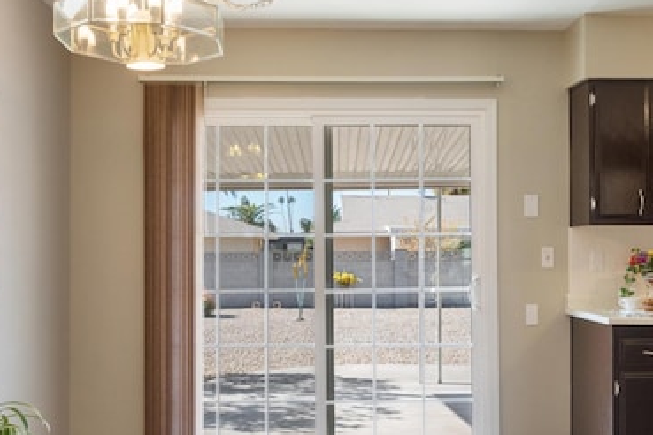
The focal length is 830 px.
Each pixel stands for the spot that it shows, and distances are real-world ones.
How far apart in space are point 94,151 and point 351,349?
186 centimetres

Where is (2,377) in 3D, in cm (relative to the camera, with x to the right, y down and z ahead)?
(-147, 73, 376)

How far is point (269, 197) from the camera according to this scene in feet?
15.9

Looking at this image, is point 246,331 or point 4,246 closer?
point 4,246

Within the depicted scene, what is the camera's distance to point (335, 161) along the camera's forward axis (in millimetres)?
4884

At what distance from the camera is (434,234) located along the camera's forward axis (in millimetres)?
4886

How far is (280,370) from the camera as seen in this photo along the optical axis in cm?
480

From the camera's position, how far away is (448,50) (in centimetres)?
491

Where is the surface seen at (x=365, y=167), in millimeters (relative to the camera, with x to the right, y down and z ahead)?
(228, -292, 4883)

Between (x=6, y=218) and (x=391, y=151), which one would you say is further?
(x=391, y=151)

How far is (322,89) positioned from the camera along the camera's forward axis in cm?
488

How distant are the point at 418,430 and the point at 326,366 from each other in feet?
2.18

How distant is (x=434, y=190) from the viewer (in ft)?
16.1

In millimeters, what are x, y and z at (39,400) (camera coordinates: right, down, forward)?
(-1472, 942, 4255)

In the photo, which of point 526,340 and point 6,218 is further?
point 526,340

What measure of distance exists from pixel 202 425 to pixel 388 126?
2048 mm

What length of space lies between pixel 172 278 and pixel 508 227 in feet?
6.43

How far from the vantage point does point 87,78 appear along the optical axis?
15.9 ft

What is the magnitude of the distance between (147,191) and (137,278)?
50 centimetres

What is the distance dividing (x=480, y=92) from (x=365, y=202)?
0.93 meters

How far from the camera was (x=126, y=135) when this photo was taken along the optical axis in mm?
4823
